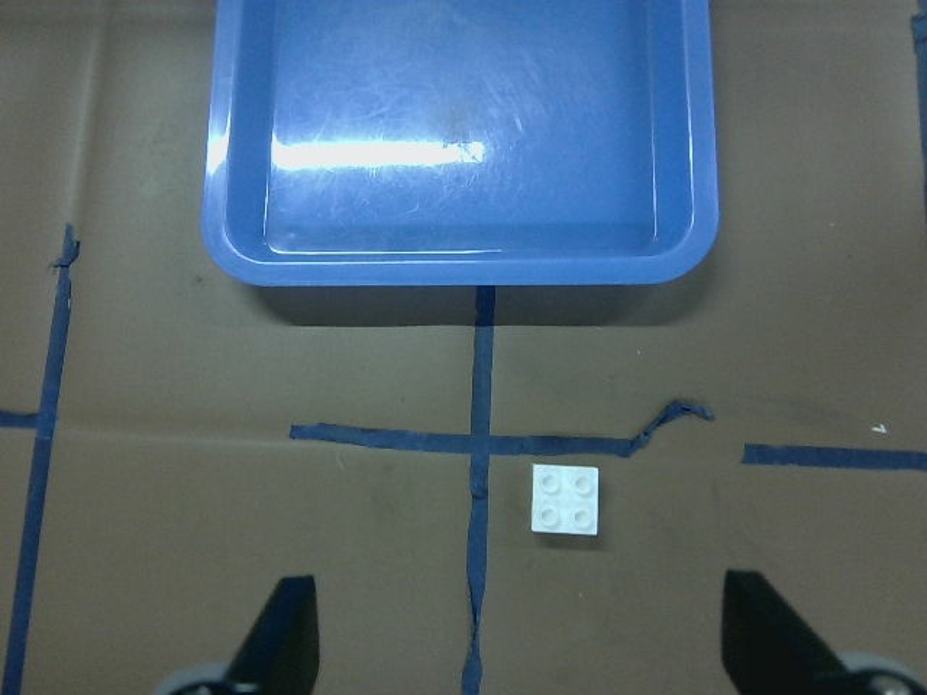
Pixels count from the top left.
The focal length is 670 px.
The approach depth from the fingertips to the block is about 16.3 cm.
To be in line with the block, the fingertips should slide 3.5 cm right.
